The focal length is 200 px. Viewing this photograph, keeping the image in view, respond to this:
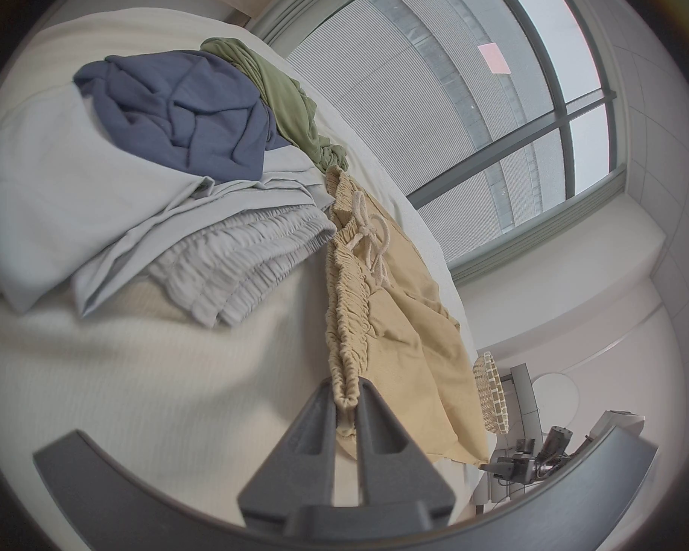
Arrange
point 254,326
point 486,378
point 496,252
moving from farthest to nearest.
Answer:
point 496,252 > point 486,378 > point 254,326

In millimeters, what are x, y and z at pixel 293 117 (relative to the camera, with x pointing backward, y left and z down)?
(-206, 65, -206)

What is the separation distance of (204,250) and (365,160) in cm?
71.4

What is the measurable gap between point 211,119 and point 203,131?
0.085 ft

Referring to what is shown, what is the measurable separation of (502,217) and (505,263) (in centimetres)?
50.5

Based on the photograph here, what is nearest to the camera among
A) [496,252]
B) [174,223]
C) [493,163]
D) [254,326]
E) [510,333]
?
[174,223]

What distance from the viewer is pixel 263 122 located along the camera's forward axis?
0.162 m

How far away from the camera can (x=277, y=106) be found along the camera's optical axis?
0.182 meters

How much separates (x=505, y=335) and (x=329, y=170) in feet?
6.839

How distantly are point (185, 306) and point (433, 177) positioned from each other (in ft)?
5.786

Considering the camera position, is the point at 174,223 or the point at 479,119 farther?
the point at 479,119

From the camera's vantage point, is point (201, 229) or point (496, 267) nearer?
point (201, 229)

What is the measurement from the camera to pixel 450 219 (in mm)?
1580

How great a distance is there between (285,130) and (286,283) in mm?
211

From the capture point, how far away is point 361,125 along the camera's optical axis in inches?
45.29

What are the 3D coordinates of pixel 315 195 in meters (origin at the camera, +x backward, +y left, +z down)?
(-0.206, 0.031, -0.089)

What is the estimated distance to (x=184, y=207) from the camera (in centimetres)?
7.4

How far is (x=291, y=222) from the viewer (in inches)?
4.99

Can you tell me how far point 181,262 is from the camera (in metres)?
0.069

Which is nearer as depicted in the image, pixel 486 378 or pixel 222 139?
pixel 222 139

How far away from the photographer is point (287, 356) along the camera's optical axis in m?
0.113

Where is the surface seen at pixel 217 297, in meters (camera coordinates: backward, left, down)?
(-0.078, 0.058, 0.010)

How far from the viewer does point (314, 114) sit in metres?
0.244
